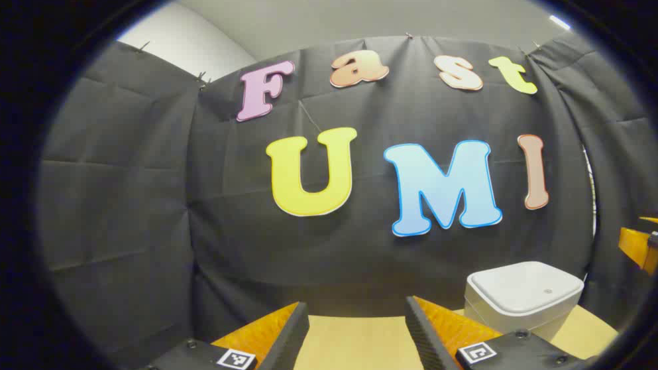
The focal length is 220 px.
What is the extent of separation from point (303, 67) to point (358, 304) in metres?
1.156

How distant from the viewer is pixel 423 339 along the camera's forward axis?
0.075 metres

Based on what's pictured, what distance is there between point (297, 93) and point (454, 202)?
0.787 m

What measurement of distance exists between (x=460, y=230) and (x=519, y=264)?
25.9 cm

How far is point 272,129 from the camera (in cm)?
83.7

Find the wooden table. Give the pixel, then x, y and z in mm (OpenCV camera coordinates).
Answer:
[351, 369], at (38, 492, 317)

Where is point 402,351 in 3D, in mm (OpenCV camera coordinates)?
(184, 495, 368)

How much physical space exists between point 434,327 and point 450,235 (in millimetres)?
609

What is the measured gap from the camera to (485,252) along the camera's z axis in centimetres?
53.6

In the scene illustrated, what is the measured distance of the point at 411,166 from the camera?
63.9 cm

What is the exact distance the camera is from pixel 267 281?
0.728 meters

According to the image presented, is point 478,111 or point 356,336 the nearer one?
point 356,336

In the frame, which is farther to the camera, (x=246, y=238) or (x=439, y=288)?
(x=246, y=238)

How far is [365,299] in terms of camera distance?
63.3cm

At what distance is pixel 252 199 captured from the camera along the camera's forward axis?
0.790 meters

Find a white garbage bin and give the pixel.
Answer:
(523, 296)

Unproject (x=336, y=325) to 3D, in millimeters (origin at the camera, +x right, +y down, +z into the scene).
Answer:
(12, 543, 577)

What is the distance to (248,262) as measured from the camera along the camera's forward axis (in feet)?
2.473

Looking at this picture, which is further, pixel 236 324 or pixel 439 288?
pixel 236 324
